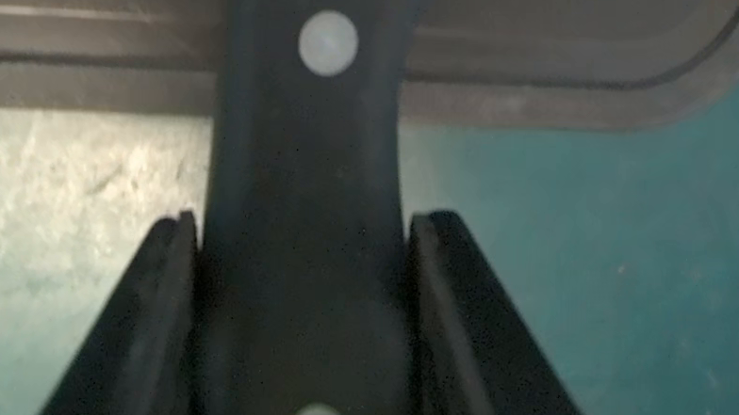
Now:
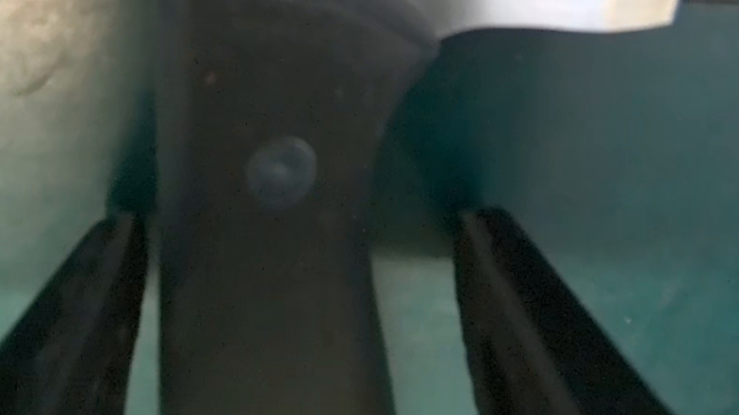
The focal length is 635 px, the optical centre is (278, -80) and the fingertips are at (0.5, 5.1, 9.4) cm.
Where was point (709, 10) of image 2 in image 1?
[497, 132]
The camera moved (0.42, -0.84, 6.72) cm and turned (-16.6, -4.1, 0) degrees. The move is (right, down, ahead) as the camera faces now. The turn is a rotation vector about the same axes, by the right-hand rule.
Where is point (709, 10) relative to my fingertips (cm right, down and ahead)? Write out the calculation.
In image 1: (497, 132)
Lens distortion: small
Corrected for the turn = (497, 132) rotated by (16.6, 4.1, 0) degrees = (536, -56)
Shift in x = 536 - 709 = -173 px
Pixels from centre = 536 - 278 = 258 px
Depth = (focal length * move right - pixels from centre * move ahead) / shift = (635 * 0.42 - 258 * 6.72) / (-173) = (266.7 - 1733.76) / (-173) = -1467.06 / (-173) = 8.5 cm
Right of the camera = (x - centre x) * depth / focal length = (709 - 278) * 8.5 / 635 = 5.8 cm
Down from the camera = (y - centre y) * depth / focal length = (10 - (-80)) * 8.5 / 635 = 1.2 cm
Offset = (right, down, depth) - fingertips = (5.8, 1.2, 8.5) - (0.5, 5.1, 9.4) = (5.3, -3.9, -0.9) cm
Would closing now pinch that exact spot? no
